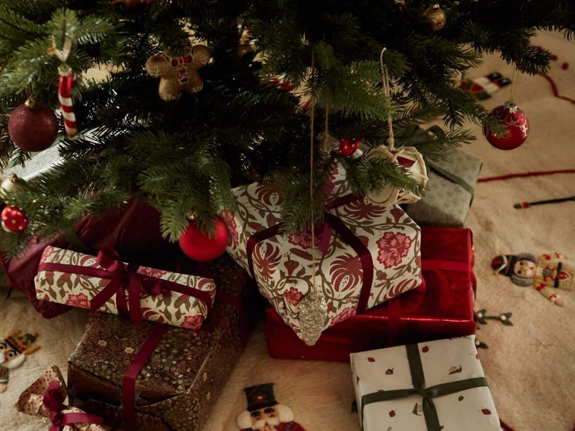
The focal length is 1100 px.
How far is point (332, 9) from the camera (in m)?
1.405
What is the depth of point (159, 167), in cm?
136.8
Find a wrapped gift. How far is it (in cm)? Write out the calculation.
Location: (399, 311)
Opposite edges: (272, 356), (472, 272)
Span in pixels = √((472 − 272)² + (356 − 272)²) = 217 px
Actual span ≈ 33.0 cm
Depth = focal length × actual span / span in pixels = 1100 × 33.0 / 217 = 167.3 cm
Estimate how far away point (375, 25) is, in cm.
141.8
